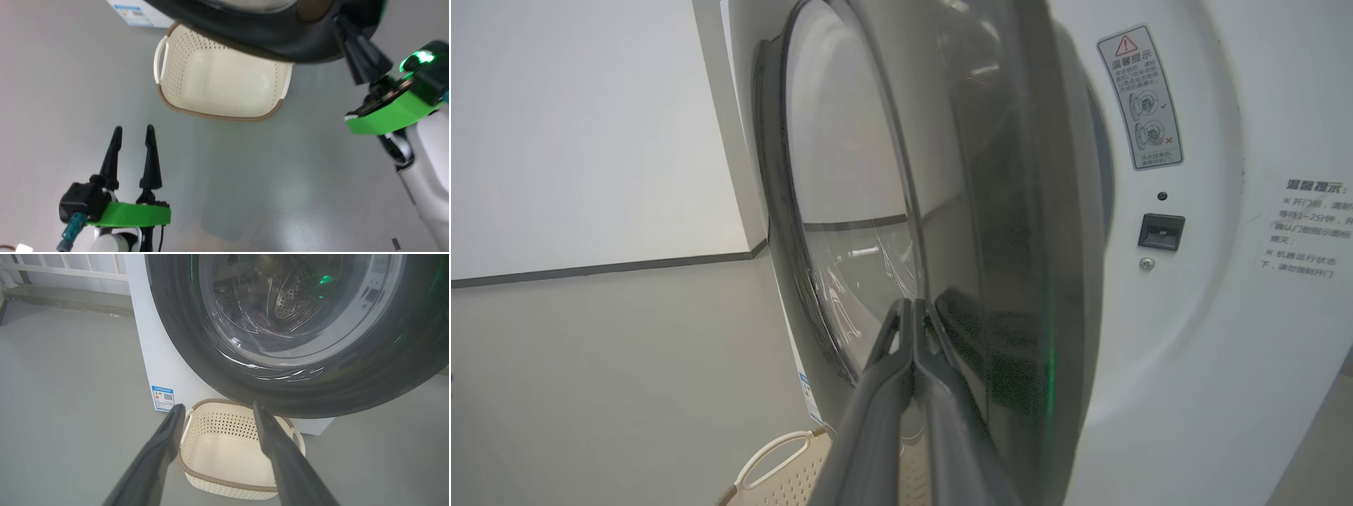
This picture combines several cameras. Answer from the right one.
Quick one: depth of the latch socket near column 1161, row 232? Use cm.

That's 19.2cm.

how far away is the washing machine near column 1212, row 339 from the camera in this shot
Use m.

0.179m or so.

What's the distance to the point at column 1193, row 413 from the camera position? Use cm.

I'd say 19.5cm.

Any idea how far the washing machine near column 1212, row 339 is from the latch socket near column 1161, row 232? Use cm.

Estimated: 6.1cm.

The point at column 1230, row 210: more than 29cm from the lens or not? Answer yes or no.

No

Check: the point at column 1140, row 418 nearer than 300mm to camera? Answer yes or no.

Yes

